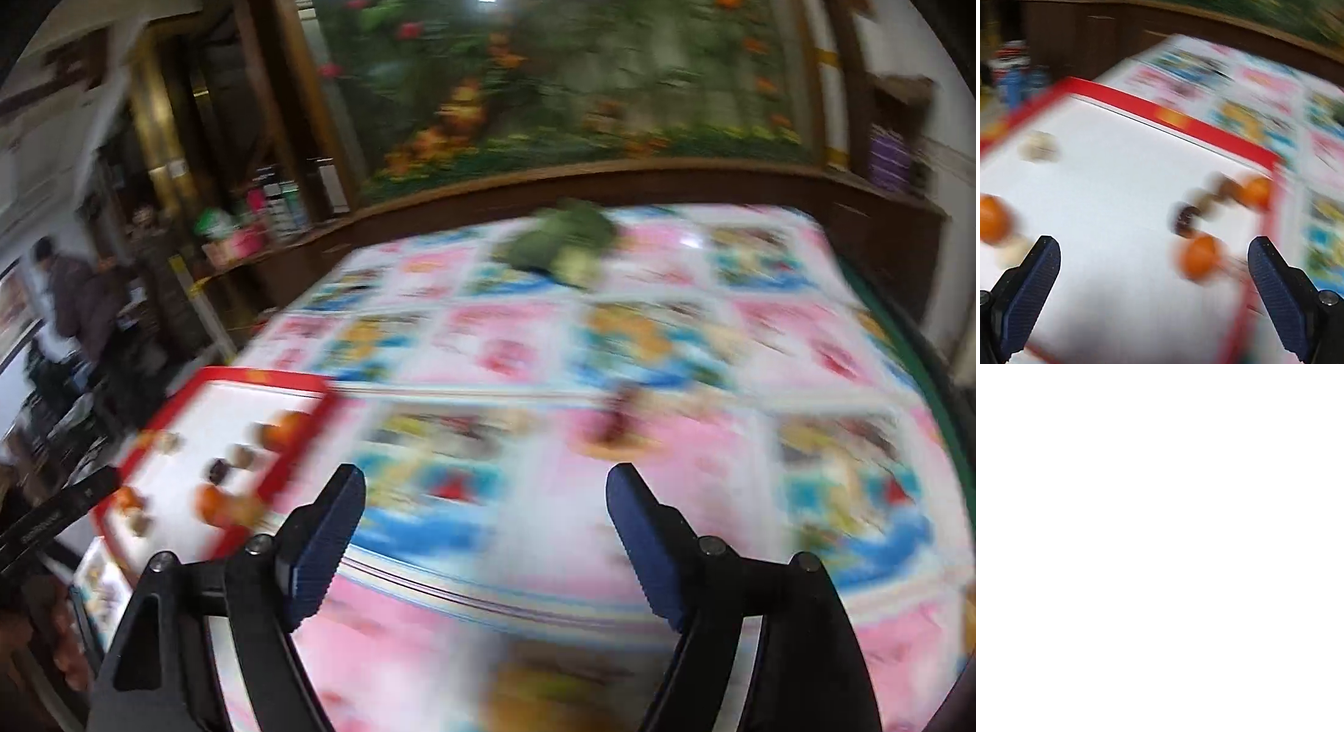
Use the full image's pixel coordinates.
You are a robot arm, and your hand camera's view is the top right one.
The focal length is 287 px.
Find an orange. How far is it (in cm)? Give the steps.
Pixel: (1200, 257)
Edges: (1179, 268), (1222, 247)
Size in the image = √((1222 - 1179)² + (268 - 247)²) = 48 px
Actual size ≈ 3.1 cm
Depth = focal length · actual size / size in the image = 287 · 3.1 / 48 = 18.5 cm
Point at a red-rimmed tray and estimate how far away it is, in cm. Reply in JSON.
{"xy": [1083, 92], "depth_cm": 33.9}
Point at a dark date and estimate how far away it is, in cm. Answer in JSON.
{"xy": [1186, 220], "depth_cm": 22.2}
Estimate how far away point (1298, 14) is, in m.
1.051
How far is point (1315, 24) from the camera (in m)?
1.035
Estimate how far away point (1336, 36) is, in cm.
100.6
